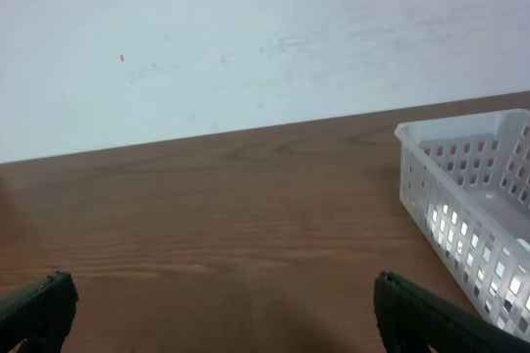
- Must the end effector translate rightward to align with the basket at (466, 176)? Write 1 for yes and 0 for no.
- 1
- What's the remaining forward stroke to the basket at (466, 176) in millimetres? Roughly is fine.
- about 245mm
